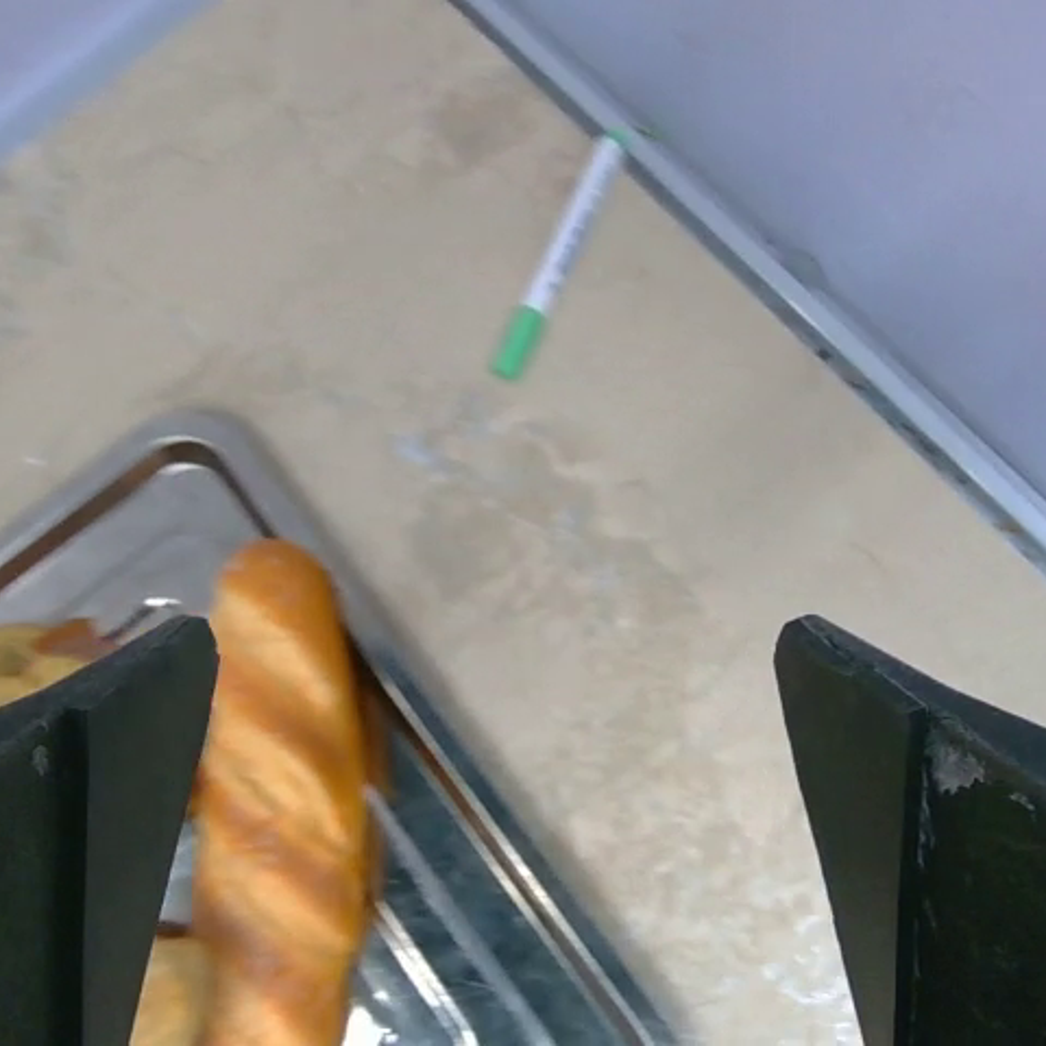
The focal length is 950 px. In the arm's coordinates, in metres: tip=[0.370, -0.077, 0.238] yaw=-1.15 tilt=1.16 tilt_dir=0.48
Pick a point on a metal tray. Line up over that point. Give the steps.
Metal tray: pixel (491, 968)
Going straight down, the gripper lands at: (580, 727)
Error right in the image ≈ -0.035 m
Error up in the image ≈ -0.088 m
Image right, in the arm's axes = (cos(yaw), sin(yaw)) = (cos(-1.15), sin(-1.15)) = (0.408, -0.913)
Image up, in the arm's axes = (-sin(yaw), cos(yaw)) = (0.913, 0.408)
Move = error right × image right + error up × image up = -0.035 × (0.408, -0.913) + (-0.088) × (0.913, 0.408) = (-0.095, -0.004) m
Goal = tip + move = (0.370, -0.077) + (-0.095, -0.004) = (0.275, -0.081) m
Length of the move = √((-0.095)² + (-0.004)²) = 0.095 m
Lined up to begin with (within 0.02 m)? 0.095 ≥ 0.02, so no
